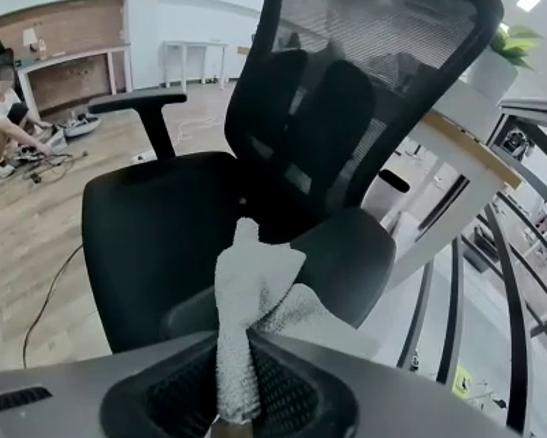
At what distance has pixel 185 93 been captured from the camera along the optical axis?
455 millimetres

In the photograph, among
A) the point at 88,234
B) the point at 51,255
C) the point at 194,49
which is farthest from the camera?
the point at 194,49

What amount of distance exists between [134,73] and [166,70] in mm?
522

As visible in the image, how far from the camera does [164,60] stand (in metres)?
2.38

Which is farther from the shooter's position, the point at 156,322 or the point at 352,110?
the point at 352,110

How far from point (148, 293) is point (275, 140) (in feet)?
1.35

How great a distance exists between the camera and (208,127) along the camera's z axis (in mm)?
1812

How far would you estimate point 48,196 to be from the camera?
81.1 cm

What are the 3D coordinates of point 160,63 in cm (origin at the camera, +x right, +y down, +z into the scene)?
(-155.4, -232.4, 235.6)

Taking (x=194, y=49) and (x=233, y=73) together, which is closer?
(x=194, y=49)

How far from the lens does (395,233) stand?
1184 mm

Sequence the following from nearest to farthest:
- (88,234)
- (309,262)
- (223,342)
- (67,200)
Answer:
(223,342) < (309,262) < (88,234) < (67,200)

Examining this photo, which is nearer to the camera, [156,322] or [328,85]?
[156,322]

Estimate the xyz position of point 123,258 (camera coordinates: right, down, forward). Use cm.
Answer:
(-25.8, 6.7, 29.7)

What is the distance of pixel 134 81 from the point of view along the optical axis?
2186 mm

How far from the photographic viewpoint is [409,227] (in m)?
1.27

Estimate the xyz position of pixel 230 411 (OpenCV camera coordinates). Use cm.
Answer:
(-1.6, 8.3, 6.8)

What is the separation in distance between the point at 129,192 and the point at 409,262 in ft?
2.46

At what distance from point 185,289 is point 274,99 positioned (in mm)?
437

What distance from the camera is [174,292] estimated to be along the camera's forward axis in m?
0.29

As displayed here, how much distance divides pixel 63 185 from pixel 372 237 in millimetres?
1590

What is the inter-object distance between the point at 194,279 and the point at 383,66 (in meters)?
0.47

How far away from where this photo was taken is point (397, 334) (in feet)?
1.96
